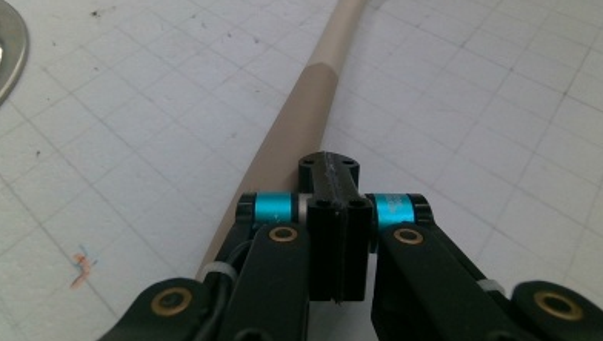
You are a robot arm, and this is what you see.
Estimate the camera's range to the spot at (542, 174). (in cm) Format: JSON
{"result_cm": 13}
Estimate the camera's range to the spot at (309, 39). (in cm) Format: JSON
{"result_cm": 16}
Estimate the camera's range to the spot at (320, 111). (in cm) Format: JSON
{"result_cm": 13}
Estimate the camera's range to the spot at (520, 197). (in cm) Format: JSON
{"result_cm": 12}
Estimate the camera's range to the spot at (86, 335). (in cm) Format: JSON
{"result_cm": 10}
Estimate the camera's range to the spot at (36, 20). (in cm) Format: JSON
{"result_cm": 17}
